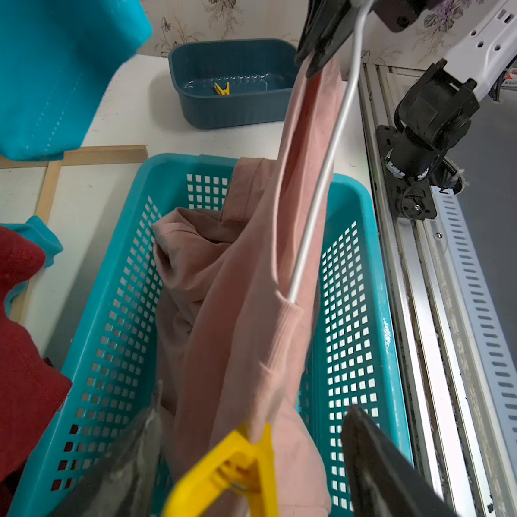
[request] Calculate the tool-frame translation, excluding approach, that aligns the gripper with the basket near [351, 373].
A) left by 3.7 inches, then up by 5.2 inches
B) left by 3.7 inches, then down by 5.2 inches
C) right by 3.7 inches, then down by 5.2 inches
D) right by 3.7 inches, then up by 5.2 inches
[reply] C) right by 3.7 inches, then down by 5.2 inches
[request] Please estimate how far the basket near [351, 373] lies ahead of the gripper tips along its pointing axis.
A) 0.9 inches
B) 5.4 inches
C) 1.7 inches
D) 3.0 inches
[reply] B) 5.4 inches
